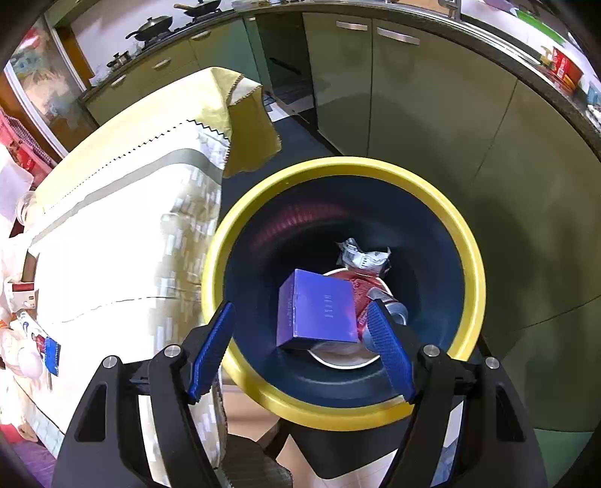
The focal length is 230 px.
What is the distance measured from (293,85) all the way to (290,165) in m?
0.483

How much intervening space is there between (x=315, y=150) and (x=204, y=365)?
1.227 m

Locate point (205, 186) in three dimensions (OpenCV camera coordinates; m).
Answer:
(-0.087, -0.056, 0.200)

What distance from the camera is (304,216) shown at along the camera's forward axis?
0.244m

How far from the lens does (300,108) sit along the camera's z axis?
117.6 centimetres

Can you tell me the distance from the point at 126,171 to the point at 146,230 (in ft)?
0.390

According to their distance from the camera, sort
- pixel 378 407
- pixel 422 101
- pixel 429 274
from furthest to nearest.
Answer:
pixel 422 101
pixel 429 274
pixel 378 407

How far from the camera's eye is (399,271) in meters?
0.254

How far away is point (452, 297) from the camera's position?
0.554 ft

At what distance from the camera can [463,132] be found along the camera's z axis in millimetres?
367

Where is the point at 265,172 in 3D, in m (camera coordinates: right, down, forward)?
(-0.172, -0.384, 1.150)

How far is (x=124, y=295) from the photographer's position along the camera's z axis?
5.19 inches

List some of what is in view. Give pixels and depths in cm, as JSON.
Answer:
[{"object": "bin", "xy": [466, 263], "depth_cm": 15.8}, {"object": "purple box", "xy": [319, 312], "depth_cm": 23.0}]

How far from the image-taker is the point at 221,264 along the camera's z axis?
0.187 meters

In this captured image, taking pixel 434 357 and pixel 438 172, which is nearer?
pixel 434 357

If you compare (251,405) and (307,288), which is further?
(251,405)

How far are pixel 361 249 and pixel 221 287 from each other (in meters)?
0.171

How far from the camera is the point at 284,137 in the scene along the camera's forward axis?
1.263m
